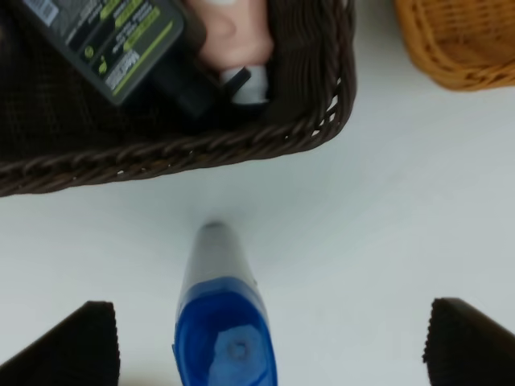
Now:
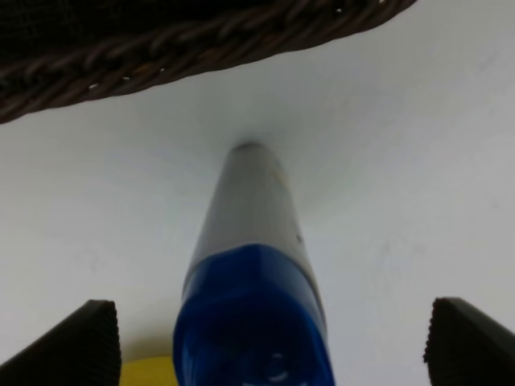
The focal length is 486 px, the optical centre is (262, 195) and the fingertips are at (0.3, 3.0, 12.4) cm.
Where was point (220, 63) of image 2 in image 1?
[209, 164]
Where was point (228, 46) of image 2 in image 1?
[215, 153]
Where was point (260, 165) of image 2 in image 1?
[223, 237]
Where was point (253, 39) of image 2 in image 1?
[231, 151]
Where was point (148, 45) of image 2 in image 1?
[162, 149]
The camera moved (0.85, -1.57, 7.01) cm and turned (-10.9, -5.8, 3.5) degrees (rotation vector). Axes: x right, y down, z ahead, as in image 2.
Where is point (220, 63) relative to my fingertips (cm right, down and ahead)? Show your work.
Same point in image 1: (209, 164)
Lens distortion: small
Corrected for the turn = (209, 164) rotated by (10.9, 5.8, -3.5) degrees = (253, 71)
Parallax in x = 253 - 220 = 33 px
Pixels from centre = 253 - 262 = -9 px
Depth = (focal length * move right - pixels from centre * move ahead) / parallax = (486 * 0.85 - (-9) * 7.01) / 33 = (413.1 - (-63.09)) / 33 = 476.19 / 33 = 14.4 cm
Right of the camera = (x - centre x) * depth / focal length = (220 - 262) * 14.4 / 486 = -1.2 cm
Down from the camera = (y - centre y) * depth / focal length = (63 - 195) * 14.4 / 486 = -3.9 cm
From the fingertips = (right, down, depth) - fingertips = (-1.2, -3.9, 14.4) - (0.3, 3.0, 12.4) = (-1.5, -6.9, 2.0) cm
Between the fingers? no
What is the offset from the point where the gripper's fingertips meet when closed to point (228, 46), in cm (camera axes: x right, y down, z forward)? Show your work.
Same point in image 1: (215, 153)
Lens distortion: small
Corrected for the turn = (215, 153) rotated by (10.9, 5.8, -3.5) degrees = (258, 59)
Parallax in x = 258 - 228 = 30 px
Pixels from centre = 258 - 262 = -4 px
Depth = (focal length * move right - pixels from centre * move ahead) / parallax = (486 * 0.85 - (-4) * 7.01) / 30 = (413.1 - (-28.04)) / 30 = 441.14 / 30 = 14.7 cm
Right of the camera = (x - centre x) * depth / focal length = (228 - 262) * 14.7 / 486 = -1.0 cm
Down from the camera = (y - centre y) * depth / focal length = (46 - 195) * 14.7 / 486 = -4.5 cm
From the fingertips = (right, down, depth) - fingertips = (-1.0, -4.5, 14.7) - (0.3, 3.0, 12.4) = (-1.3, -7.5, 2.3) cm
Between the fingers? no
